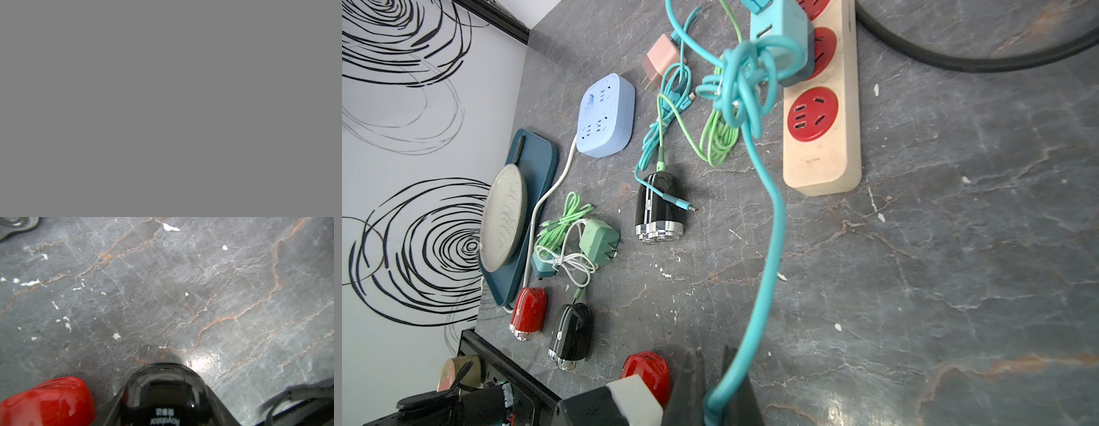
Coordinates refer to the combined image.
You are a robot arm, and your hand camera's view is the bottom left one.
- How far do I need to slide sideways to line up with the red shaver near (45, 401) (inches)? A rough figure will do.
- 3 inches left
